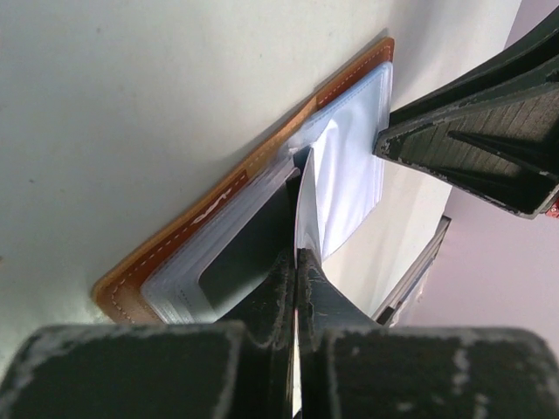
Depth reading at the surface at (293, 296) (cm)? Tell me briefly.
The camera is 9.8 cm from the surface at (293, 296).
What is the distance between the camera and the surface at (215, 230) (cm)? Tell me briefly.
12.4 cm from the camera.
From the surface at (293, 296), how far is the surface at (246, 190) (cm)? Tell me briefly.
Approximately 4.8 cm.
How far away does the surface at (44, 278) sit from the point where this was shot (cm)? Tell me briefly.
Roughly 8.9 cm.
